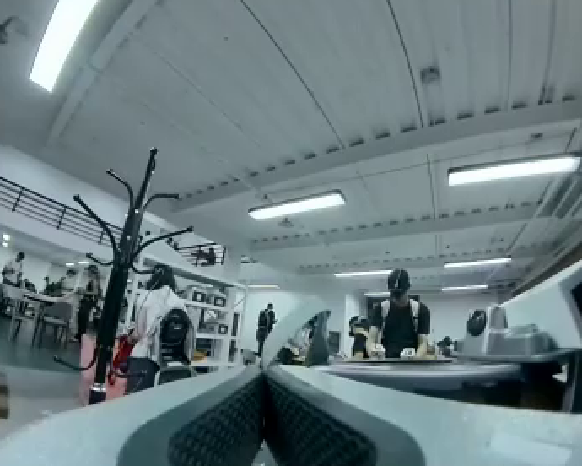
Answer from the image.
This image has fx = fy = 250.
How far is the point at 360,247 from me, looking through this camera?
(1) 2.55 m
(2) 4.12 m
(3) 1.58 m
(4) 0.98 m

2

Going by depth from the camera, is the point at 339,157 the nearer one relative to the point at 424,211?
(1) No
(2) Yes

2

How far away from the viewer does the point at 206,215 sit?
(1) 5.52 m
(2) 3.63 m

2

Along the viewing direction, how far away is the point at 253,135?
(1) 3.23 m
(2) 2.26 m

2

